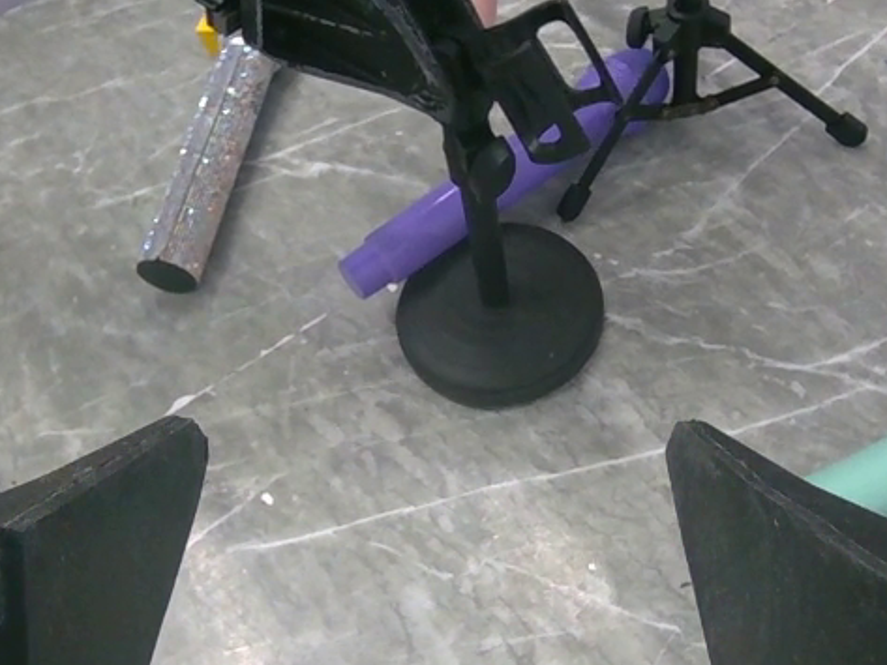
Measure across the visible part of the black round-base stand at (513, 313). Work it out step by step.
True span ≈ 11.3 cm
Edges: (411, 365), (596, 273)
Apparent span = sqrt((596 - 411)^2 + (365 - 273)^2) = 207 px
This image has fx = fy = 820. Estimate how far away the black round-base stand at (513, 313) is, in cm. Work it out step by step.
Depth = focal length * true span / apparent span = 820 * 11.3 / 207 = 44.8 cm
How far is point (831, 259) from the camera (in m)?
0.439
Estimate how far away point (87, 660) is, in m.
0.108
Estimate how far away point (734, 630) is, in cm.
11.5
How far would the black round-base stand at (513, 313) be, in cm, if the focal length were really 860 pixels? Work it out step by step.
Depth = focal length * true span / apparent span = 860 * 11.3 / 207 = 46.9 cm
